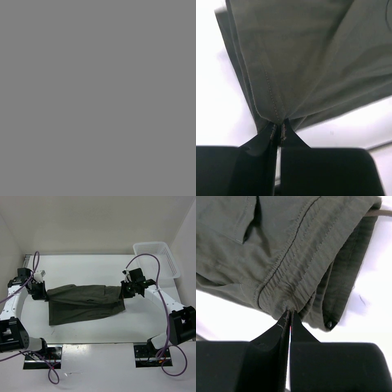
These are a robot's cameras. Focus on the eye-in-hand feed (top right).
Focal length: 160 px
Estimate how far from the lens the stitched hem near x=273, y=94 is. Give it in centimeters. That's 24.3 cm.
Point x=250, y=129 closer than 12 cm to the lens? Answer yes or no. No.
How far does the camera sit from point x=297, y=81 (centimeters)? Roughly 26.3 cm.
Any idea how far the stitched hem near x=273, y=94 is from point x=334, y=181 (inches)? 8.6 in or so.
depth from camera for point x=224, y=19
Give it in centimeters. It's about 20.7 cm away.
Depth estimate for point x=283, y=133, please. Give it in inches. I'd estimate 3.9 in.
